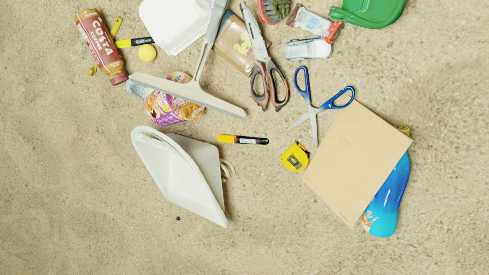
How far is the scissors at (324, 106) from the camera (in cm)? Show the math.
Opposite edges: (341, 89), (316, 147)
Physical span parallel to the image plane: about 12.5 cm
Span in the image = sqrt((341 - 316)^2 + (147 - 89)^2) = 63 px
Focal length: about 350 px
Depth = focal length * physical span / span in the image = 350 * 12.5 / 63 = 69.4 cm
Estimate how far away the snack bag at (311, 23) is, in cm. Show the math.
Opposite edges: (292, 13), (337, 33)
Physical span parallel to the image plane: about 9.1 cm
Span in the image = sqrt((337 - 292)^2 + (33 - 13)^2) = 49 px
Depth = focal length * physical span / span in the image = 350 * 9.1 / 49 = 65.0 cm
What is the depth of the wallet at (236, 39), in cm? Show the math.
Opposite edges: (227, 9), (249, 76)
Physical span parallel to the image plane: about 14.4 cm
Span in the image = sqrt((249 - 227)^2 + (76 - 9)^2) = 71 px
Depth = focal length * physical span / span in the image = 350 * 14.4 / 71 = 71.0 cm
